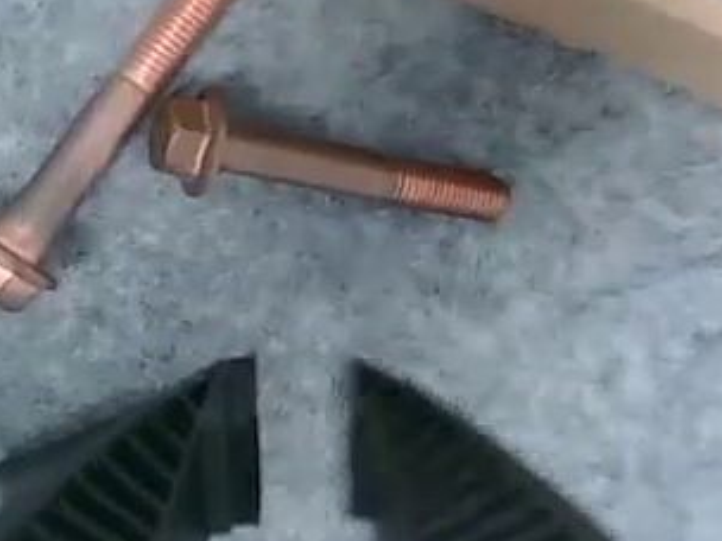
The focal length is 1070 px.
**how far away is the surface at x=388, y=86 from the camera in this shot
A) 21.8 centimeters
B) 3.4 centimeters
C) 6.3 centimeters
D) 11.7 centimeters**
A)

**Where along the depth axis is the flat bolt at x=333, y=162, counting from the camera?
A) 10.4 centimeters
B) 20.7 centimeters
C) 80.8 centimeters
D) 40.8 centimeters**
B)

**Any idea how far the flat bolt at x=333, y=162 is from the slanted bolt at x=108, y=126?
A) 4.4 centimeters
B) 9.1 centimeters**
A)

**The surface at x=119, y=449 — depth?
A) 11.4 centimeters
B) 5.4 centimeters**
A)

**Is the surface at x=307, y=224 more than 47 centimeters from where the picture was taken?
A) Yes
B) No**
B)

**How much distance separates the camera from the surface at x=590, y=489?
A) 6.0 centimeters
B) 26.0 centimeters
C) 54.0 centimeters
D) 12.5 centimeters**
B)

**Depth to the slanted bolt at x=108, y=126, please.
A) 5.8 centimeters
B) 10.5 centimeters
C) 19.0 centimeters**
C)

